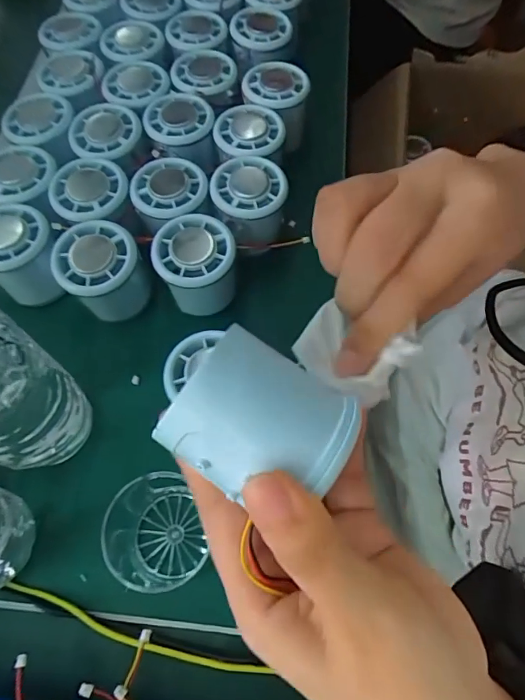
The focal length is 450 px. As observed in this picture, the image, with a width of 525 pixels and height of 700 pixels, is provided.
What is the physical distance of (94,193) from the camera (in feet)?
1.098

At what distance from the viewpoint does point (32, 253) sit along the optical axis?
318 mm

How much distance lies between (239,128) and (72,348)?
0.217m

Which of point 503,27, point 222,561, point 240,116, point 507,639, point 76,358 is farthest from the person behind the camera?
point 503,27

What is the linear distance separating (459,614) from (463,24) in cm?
85.6

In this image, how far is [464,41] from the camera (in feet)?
2.439

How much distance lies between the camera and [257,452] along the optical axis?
0.143m

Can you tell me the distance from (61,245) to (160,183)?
0.277 feet

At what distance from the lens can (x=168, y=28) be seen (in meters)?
0.420

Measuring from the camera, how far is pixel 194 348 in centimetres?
28.0

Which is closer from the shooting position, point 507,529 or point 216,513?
point 216,513

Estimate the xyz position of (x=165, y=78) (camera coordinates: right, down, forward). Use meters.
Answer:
(-0.084, -0.235, 0.392)

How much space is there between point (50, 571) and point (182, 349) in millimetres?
158

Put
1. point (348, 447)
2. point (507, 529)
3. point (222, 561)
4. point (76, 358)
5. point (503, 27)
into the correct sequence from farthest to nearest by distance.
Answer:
point (503, 27) > point (76, 358) > point (507, 529) > point (222, 561) > point (348, 447)

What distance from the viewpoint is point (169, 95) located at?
1.234 feet

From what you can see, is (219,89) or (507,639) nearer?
(507,639)

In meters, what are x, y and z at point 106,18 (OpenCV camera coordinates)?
(-0.149, -0.318, 0.434)

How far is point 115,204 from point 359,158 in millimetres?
522

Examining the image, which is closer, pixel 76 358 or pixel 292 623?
pixel 292 623

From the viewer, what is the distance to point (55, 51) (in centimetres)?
41.3

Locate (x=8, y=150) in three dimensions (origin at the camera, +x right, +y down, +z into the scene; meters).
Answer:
(-0.200, -0.157, 0.356)

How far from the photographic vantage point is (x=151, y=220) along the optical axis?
332mm

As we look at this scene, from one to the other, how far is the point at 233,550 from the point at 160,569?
14.0cm
